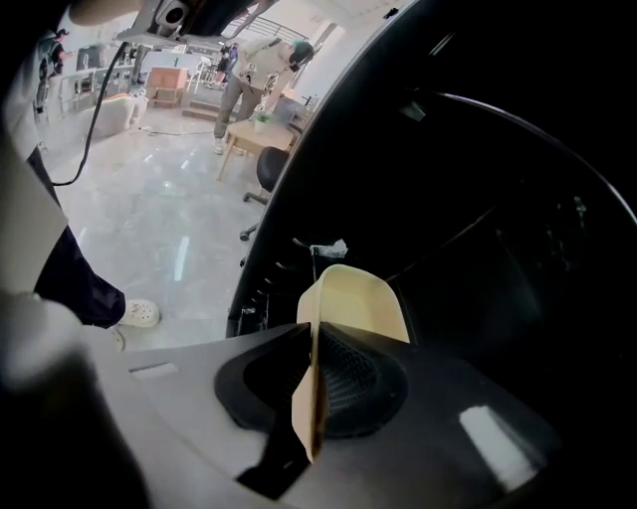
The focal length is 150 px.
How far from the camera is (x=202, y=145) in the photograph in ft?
3.770

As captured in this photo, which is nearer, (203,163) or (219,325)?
(219,325)

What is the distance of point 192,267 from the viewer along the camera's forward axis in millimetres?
620

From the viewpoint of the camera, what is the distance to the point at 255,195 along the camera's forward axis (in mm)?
1055

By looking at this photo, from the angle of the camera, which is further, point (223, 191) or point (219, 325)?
point (223, 191)

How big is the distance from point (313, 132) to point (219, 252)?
840mm

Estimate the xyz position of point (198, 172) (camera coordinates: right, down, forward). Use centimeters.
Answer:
(-96.0, -63.0, 94.8)

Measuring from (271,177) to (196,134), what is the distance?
167.1 cm

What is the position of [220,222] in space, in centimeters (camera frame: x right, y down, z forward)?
(-60.8, -17.7, 84.1)

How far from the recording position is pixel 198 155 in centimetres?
104.6

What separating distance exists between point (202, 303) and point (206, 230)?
0.429 m

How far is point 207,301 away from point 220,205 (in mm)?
652

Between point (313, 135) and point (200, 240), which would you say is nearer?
point (313, 135)

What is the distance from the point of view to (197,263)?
2.113 feet

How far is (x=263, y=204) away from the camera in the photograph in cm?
110.1

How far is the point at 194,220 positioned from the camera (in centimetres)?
74.7

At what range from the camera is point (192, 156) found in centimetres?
100.2

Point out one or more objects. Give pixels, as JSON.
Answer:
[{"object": "container", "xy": [353, 297]}]
